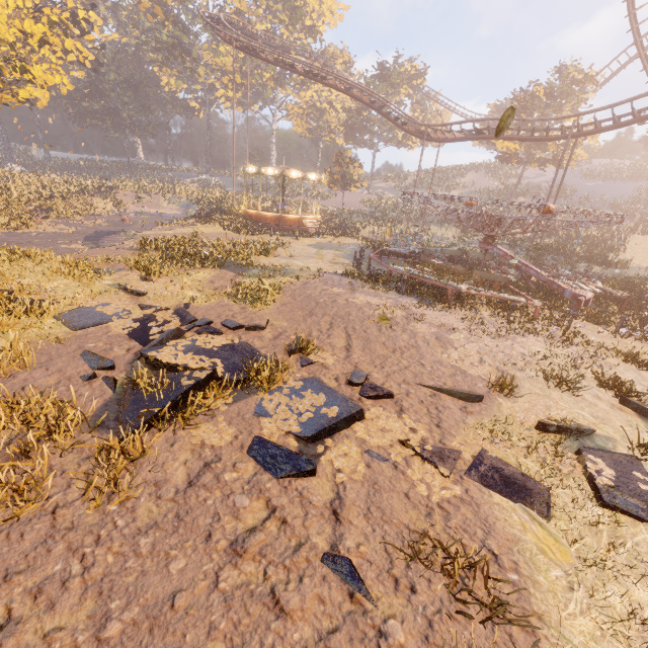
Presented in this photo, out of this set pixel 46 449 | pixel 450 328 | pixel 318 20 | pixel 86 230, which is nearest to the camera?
pixel 46 449

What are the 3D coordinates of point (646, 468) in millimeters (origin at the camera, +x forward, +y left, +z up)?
(5828, -5801, -2595)

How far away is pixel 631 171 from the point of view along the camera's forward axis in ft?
186

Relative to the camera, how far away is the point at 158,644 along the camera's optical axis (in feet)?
9.77

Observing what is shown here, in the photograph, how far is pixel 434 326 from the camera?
10391 millimetres

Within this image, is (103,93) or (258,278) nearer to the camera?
(258,278)

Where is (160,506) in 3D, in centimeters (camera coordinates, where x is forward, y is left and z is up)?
(420, 212, -237)

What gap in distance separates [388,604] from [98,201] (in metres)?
40.7

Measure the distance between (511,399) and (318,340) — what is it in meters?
5.02

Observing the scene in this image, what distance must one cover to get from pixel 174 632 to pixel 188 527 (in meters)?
1.05

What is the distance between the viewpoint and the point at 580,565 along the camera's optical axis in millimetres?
4070

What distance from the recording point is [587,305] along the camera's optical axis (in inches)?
581

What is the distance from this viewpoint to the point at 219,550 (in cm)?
379

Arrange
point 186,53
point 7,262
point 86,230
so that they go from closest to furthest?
point 7,262
point 86,230
point 186,53

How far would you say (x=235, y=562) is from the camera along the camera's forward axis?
3684 mm

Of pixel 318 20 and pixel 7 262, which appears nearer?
pixel 7 262

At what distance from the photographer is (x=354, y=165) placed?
4275 centimetres

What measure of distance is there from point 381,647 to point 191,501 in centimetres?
271

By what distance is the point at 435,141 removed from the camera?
90.1 ft

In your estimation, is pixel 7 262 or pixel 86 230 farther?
pixel 86 230

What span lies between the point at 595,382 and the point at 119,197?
43.9 meters

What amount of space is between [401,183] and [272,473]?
69044 millimetres

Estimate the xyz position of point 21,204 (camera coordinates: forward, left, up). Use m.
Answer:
(23.78, 22.18, 8.81)
